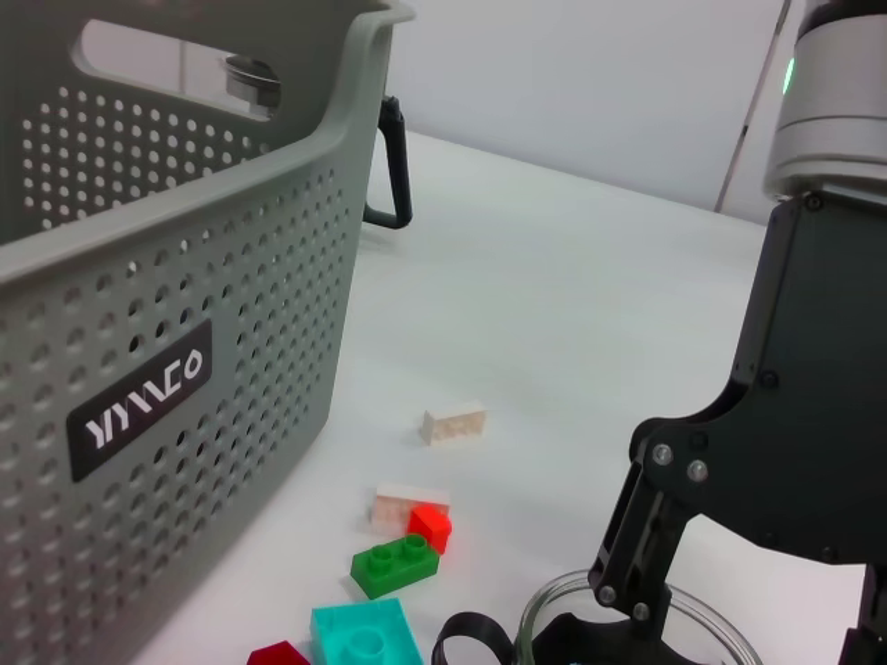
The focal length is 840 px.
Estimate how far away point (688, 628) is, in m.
0.332
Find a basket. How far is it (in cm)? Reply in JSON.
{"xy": [171, 319], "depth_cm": 22.7}
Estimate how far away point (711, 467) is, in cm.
22.1
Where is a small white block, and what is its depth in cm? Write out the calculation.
Position in the image: (460, 421)
Endpoints: (422, 429), (486, 416)
Span in pixels = sqrt((486 - 422)^2 + (429 - 416)^2) = 65 px
Actual span: about 3.3 cm
Depth = focal length * actual span / span in pixels = 840 * 3.3 / 65 = 42.6 cm
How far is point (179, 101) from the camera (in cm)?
39.9
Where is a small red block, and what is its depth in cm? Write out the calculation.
Position in the image: (430, 522)
Endpoints: (410, 513), (448, 538)
Span in pixels = sqrt((448 - 410)^2 + (538 - 513)^2) = 45 px
Actual span: about 1.8 cm
Depth = focal length * actual span / span in pixels = 840 * 1.8 / 45 = 33.6 cm
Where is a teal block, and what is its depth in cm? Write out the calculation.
Position in the image: (365, 633)
Endpoints: (312, 631), (410, 631)
Span in pixels = 410 - 312 = 98 px
Actual span: about 3.3 cm
Depth = focal length * actual span / span in pixels = 840 * 3.3 / 98 = 28.3 cm
